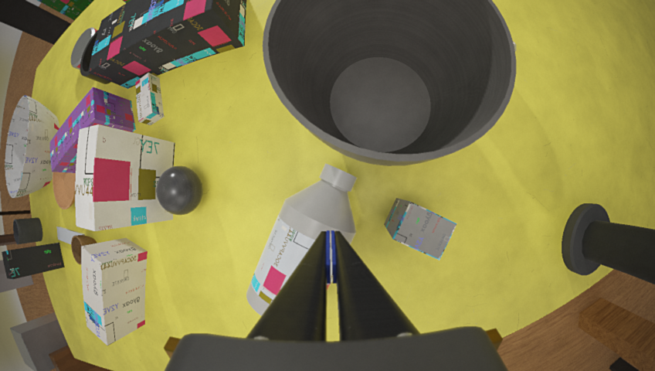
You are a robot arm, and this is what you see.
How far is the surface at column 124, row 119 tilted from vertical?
0 degrees
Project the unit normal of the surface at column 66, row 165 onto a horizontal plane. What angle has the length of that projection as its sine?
90 degrees
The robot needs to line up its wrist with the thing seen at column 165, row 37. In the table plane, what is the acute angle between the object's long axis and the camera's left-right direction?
5 degrees
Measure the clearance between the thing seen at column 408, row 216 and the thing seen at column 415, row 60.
25mm
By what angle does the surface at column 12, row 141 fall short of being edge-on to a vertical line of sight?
9 degrees
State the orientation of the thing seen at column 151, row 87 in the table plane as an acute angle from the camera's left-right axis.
71 degrees
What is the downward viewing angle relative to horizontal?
82 degrees
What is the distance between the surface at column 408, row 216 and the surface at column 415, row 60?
164mm
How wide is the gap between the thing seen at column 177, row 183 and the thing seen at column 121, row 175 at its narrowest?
6mm
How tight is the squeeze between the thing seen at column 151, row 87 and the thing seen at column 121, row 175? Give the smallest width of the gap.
29mm
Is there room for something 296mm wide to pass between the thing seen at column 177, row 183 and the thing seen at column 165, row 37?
Nope
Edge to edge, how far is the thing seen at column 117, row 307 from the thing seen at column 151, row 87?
165mm
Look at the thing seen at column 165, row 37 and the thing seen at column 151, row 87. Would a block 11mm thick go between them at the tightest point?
Nope
